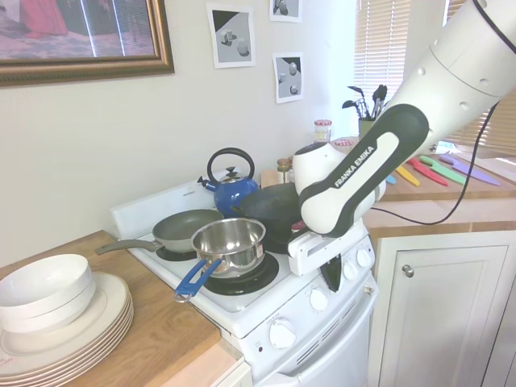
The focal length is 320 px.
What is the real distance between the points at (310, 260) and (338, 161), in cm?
21.9
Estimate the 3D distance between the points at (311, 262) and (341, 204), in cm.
22.5
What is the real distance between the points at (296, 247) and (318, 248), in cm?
5.6
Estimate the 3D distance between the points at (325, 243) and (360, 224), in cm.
10.4
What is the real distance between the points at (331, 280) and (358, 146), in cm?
39.6
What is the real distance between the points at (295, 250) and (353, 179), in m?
0.24
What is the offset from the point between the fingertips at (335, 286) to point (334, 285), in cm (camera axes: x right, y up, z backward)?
-0.7, 0.9, 1.9
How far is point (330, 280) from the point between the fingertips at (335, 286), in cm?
2.9
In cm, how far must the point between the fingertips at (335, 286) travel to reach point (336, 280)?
2.9
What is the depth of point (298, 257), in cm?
64.5
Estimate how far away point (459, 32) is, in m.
0.35
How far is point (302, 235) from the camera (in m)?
0.66
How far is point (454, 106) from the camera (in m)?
0.38
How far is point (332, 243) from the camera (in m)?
0.69
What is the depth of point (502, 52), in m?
0.33
